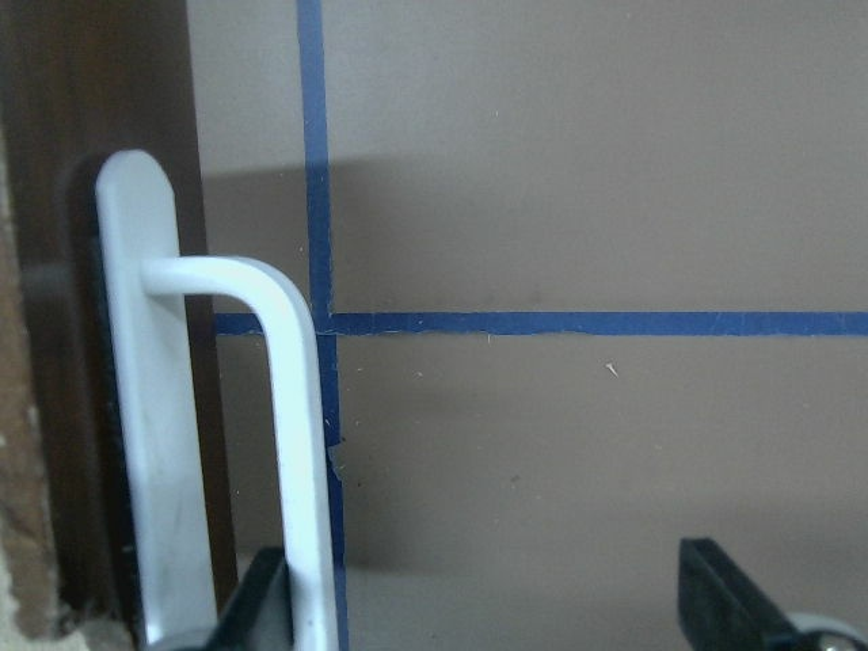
the white handle at <292, 446> lateral position vs fingertips: 4.3 cm to the left
vertical aim offset for the white handle at <292, 446>, gripper frame: 3.5 cm up
